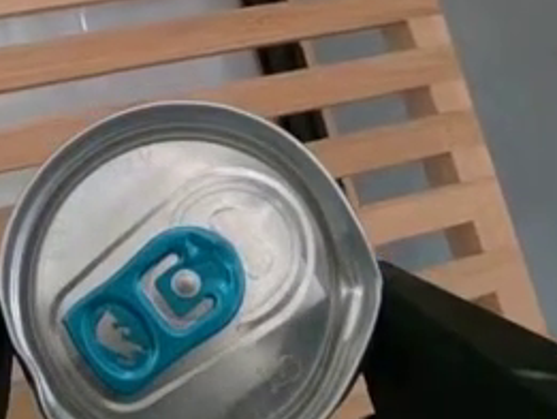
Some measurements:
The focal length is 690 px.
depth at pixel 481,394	8 cm
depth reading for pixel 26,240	9 cm
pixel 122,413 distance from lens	9 cm
